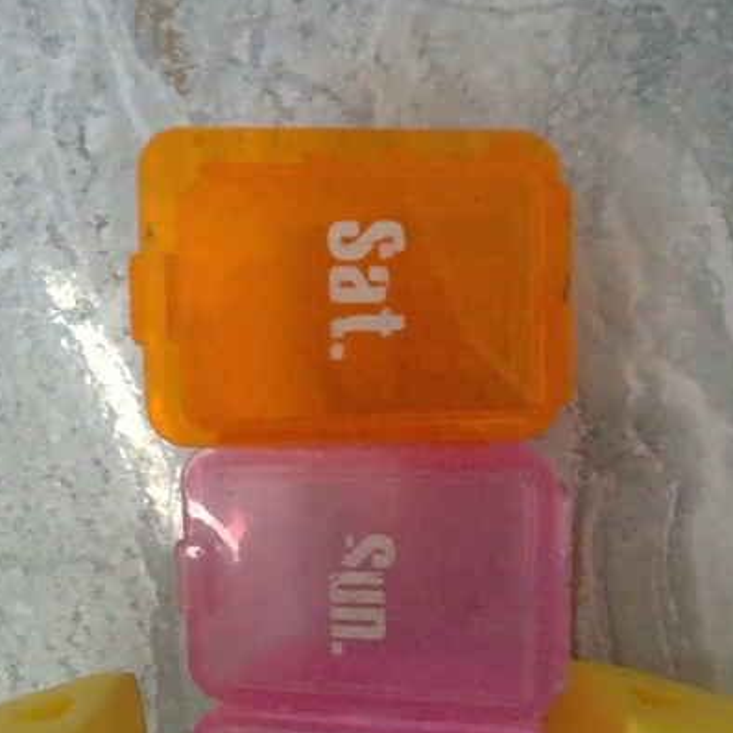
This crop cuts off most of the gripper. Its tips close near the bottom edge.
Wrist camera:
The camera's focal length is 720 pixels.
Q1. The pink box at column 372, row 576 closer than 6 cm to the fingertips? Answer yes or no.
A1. Yes

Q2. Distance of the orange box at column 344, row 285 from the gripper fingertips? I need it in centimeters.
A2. 5

